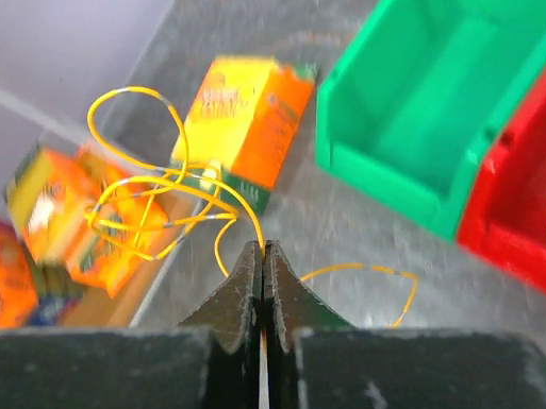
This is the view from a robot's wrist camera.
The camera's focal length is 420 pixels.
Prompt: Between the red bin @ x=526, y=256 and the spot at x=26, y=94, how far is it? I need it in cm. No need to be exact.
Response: 58 centimeters

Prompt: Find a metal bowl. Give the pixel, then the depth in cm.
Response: No metal bowl in view, so I can't say.

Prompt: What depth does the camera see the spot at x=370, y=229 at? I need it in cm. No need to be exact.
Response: 33 centimeters

